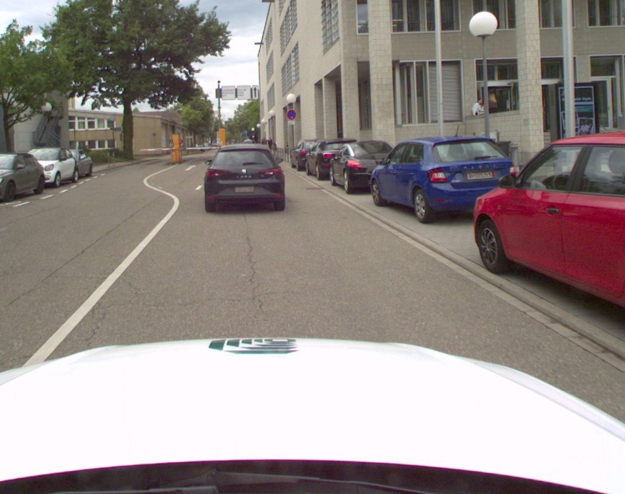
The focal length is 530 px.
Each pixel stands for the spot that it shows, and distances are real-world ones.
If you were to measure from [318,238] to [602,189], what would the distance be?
14.4ft

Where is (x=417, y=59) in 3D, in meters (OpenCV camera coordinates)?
(4.76, -8.46, 24.05)

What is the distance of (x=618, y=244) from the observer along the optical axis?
4211 mm

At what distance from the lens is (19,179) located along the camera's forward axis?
49.5ft

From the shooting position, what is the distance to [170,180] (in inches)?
823

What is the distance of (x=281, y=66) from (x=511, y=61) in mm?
33410

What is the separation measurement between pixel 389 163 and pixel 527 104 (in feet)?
37.1

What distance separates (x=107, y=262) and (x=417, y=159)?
595cm

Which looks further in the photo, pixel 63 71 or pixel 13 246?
pixel 63 71

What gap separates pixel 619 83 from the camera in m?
26.0

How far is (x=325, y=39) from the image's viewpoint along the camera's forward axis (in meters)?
28.5

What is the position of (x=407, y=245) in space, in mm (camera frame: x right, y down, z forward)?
(1293, -66, 7976)

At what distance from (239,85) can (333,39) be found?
45.8 feet

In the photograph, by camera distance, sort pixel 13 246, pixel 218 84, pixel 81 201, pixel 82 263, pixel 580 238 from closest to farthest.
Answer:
1. pixel 580 238
2. pixel 82 263
3. pixel 13 246
4. pixel 81 201
5. pixel 218 84

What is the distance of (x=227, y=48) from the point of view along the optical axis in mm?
47481

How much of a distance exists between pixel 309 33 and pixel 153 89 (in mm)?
15188

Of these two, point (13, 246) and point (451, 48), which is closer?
point (13, 246)

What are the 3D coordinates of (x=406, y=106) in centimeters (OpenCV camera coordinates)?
(435, -652, 2504)

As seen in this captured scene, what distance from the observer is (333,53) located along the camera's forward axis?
25.8 m

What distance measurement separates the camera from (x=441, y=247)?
7607 millimetres

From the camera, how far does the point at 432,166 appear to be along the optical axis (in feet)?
30.0

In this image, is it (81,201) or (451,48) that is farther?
(451,48)

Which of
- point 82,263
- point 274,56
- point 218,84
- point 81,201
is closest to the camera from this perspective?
point 82,263
